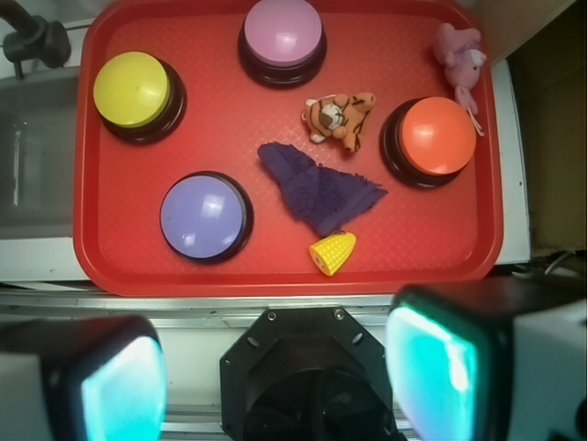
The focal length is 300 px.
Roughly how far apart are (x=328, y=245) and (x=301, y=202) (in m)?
0.045

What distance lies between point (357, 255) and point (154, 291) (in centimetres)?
19.1

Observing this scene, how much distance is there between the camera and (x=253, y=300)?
11.21 inches

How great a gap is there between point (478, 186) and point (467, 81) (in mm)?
103

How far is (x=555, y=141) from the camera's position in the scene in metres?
0.276

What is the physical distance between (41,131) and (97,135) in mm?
63

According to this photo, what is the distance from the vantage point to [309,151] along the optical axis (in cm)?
29.3

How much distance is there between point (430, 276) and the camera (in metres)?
0.286

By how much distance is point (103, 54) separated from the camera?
29.0 cm

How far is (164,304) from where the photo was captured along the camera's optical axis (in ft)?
0.926

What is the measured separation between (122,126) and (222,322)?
202 millimetres

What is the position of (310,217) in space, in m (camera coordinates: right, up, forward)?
(0.028, 0.007, 0.278)

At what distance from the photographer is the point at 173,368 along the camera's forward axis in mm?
281

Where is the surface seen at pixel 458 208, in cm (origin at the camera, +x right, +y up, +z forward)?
(17.9, 1.7, 29.5)

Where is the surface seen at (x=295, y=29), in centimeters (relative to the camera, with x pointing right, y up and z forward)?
(1.4, 17.4, 26.3)

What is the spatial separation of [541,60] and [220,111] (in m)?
0.335

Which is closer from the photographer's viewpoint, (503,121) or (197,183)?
(197,183)

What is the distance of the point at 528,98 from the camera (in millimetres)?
299

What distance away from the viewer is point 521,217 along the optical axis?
0.301 metres
